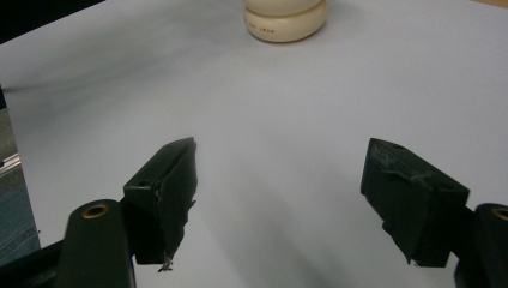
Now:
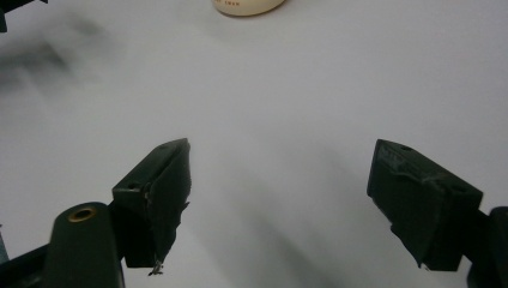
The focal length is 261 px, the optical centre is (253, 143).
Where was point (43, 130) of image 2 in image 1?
[80, 138]
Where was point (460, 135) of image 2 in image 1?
[492, 187]
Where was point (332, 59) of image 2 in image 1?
[362, 94]
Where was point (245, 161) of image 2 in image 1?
[270, 191]
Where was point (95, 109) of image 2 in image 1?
[129, 123]
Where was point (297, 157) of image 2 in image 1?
[323, 193]
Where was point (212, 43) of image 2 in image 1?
[244, 67]
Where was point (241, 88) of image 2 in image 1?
[270, 115]
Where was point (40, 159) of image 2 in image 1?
[76, 166]
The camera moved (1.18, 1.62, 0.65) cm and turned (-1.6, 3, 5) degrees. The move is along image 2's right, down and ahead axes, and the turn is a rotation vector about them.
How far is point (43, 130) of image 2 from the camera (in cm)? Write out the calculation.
Same point in image 1: (80, 138)
Lens distortion: small
Without the rotation = (80, 138) rotated by (1.6, -3, -5) degrees = (60, 147)
Shift in x = 60 - 43 = 17 px
Pixels from centre = 60 - 253 = -193 px
Depth = (focal length * move right - pixels from centre * move ahead) / shift = (261 * 1.18 - (-193) * 0.65) / 17 = (307.98 - (-125.45)) / 17 = 433.43 / 17 = 25.5 cm
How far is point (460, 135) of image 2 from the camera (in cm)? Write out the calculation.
Same point in image 1: (492, 187)
Lens distortion: small
Without the rotation = (492, 187) rotated by (1.6, -3, -5) degrees = (470, 158)
Shift in y = 158 - 135 = 23 px
Pixels from centre = 158 - 143 = 15 px
Depth = (focal length * move down - pixels from centre * move ahead) / shift = (261 * 1.62 - 15 * 0.65) / 23 = (422.82 - 9.75) / 23 = 413.07 / 23 = 18.0 cm
